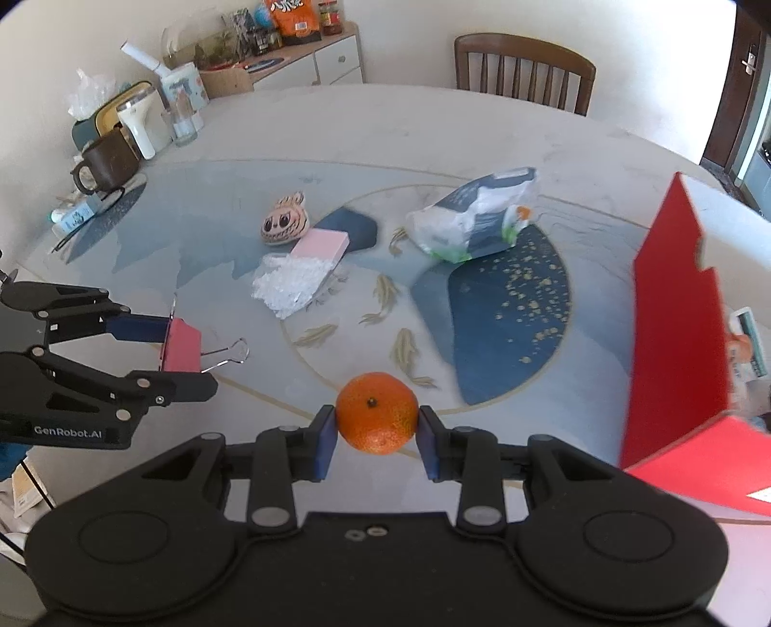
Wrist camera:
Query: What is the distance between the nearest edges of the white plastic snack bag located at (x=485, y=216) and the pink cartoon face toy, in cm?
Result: 8.9 centimeters
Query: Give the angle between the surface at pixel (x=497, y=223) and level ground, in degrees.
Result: 87°
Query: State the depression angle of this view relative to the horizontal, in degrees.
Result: 54°
